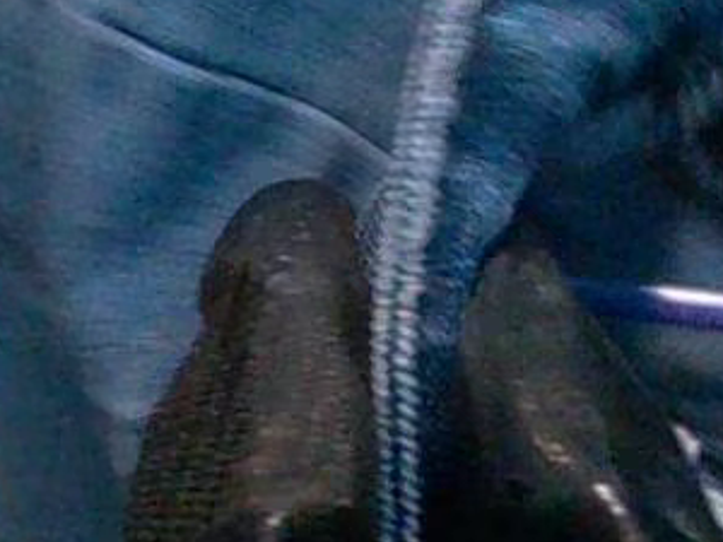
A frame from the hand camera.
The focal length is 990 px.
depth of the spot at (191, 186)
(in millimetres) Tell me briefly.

The spot at (191, 186) is at a depth of 110 millimetres.

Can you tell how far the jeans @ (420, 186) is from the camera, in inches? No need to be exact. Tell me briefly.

The jeans @ (420, 186) is at a depth of 3 inches.

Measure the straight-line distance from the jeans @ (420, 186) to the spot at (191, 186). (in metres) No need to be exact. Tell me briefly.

The estimated distance from the spot at (191, 186) to the jeans @ (420, 186) is 0.04 metres.

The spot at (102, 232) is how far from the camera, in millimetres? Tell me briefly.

Relative to the camera, the spot at (102, 232) sits at a depth of 113 millimetres.

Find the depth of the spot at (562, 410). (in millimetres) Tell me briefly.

From the lens, the spot at (562, 410) is about 66 millimetres away.

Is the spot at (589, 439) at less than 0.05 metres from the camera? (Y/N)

N

